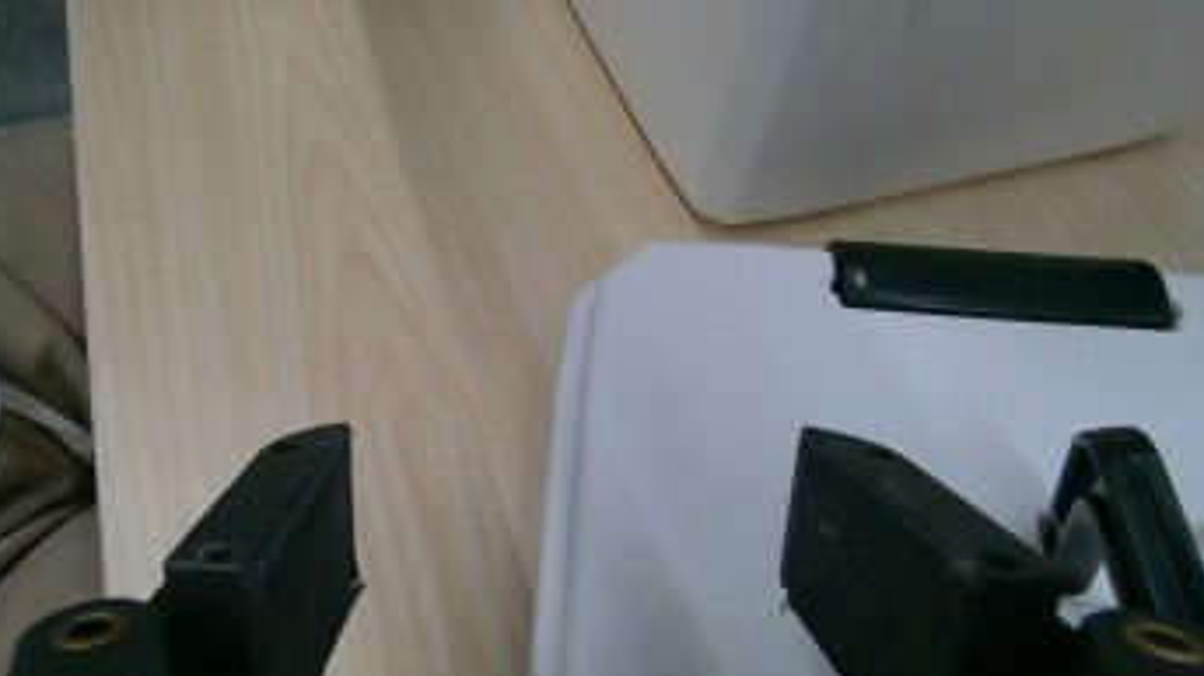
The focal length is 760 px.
> Which object, the black latch at (x=999, y=285) or the white lid at (x=736, y=579), has more distance to the camera?
The black latch
> Report the point-to-point distance between the black latch at (x=999, y=285) and the white lid at (x=736, y=579). I need it in cm.
8.9 centimetres
> What is the longest measurement of the black latch at (x=999, y=285)? I need it in cm.
6.8 centimetres
